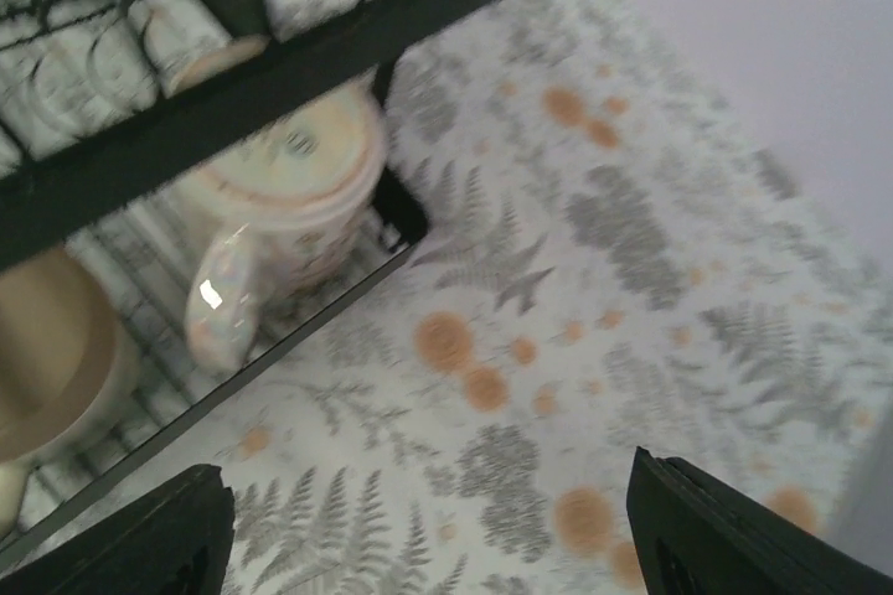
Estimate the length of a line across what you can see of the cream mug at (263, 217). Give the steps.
True size: about 10.8 cm
Edges: (190, 292), (376, 103)
Apparent size = sqrt((376 - 190)^2 + (292 - 103)^2) = 265 px
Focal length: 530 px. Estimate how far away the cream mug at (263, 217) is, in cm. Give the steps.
Distance from the camera = focal length * true size / apparent size = 530 * 10.8 / 265 = 21.6 cm
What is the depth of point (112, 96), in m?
0.337
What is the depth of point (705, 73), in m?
0.508
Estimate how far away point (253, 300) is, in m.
0.217
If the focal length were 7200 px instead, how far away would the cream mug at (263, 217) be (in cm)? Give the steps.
Distance from the camera = focal length * true size / apparent size = 7200 * 10.8 / 265 = 293.4 cm
